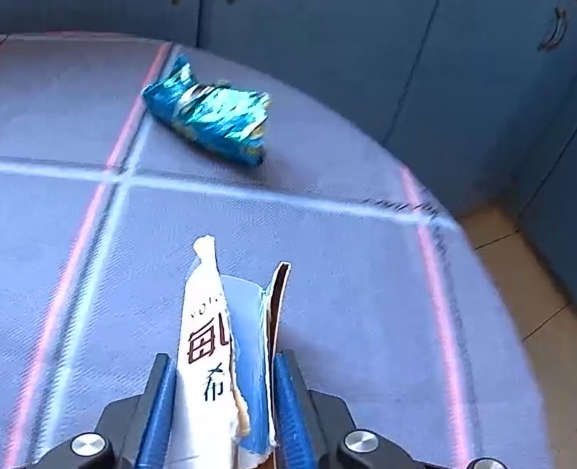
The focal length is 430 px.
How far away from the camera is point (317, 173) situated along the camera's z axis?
0.749 feet

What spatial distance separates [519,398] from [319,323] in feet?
0.329

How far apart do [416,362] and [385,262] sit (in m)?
0.051

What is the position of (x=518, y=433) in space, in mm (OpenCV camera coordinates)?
(102, 82, 150)

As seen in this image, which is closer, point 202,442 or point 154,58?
point 202,442

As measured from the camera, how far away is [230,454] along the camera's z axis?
82mm

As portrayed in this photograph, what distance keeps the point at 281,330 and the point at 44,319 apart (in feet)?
0.300

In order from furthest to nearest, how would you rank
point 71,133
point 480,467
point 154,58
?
point 154,58
point 71,133
point 480,467

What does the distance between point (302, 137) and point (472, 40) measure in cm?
59.3

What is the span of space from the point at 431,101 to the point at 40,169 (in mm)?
705

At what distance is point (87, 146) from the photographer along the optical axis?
20.6 centimetres

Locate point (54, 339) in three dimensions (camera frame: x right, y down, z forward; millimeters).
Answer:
(-84, 38, 135)

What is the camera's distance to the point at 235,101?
212 millimetres

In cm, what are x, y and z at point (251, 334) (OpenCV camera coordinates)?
(-1.0, 2.8, 11.6)

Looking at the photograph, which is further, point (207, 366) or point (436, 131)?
point (436, 131)

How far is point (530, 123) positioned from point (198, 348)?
45.79 inches

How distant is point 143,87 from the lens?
0.254 m

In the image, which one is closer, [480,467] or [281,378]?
[480,467]

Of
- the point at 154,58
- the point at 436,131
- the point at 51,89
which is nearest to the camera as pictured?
the point at 51,89

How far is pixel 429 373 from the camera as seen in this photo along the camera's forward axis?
0.162m

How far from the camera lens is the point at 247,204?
202 millimetres

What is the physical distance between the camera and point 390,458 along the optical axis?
0.071m

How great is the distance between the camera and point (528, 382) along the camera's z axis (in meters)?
0.169
